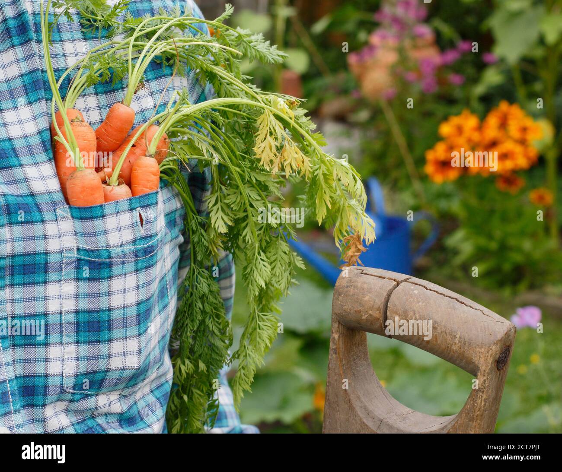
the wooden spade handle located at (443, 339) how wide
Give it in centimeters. Approximately 11.8 cm.
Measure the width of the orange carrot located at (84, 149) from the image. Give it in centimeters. Approximately 2.7 cm.
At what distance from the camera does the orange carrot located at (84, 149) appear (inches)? Approximately 23.3 in.
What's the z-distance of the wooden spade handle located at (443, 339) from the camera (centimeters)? Approximately 58.9 cm.
